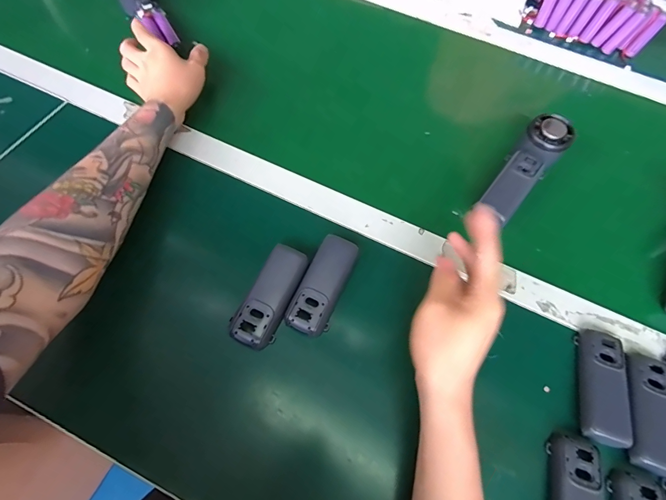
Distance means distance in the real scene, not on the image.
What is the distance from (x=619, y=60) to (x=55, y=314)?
860 mm

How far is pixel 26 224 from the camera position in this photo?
296 millimetres

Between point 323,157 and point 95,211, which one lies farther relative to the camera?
point 323,157

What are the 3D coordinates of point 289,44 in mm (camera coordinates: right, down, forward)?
(-96, -452, 819)

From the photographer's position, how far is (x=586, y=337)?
0.380 metres

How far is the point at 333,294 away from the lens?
1.254ft

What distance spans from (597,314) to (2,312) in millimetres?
532

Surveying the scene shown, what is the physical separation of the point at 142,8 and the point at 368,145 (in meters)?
0.580

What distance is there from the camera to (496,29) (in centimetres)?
62.5

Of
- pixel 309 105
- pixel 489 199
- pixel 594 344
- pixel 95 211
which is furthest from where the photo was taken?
pixel 309 105

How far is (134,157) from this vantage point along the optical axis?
0.384 meters

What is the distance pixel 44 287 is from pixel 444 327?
31.4cm

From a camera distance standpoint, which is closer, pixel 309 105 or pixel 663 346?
pixel 663 346

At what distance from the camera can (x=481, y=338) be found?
0.969 feet

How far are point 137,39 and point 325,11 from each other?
18.49 inches

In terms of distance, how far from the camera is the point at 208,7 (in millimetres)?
668

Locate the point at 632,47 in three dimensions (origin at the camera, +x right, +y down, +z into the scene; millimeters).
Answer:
(485, -328, 603)

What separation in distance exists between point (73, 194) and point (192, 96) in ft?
0.672

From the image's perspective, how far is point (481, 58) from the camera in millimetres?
922

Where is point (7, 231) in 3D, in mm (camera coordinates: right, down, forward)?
(-253, -14, 289)

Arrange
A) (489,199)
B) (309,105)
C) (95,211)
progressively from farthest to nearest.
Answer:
1. (309,105)
2. (489,199)
3. (95,211)

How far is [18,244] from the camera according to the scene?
28.9cm

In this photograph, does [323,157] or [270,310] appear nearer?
[270,310]
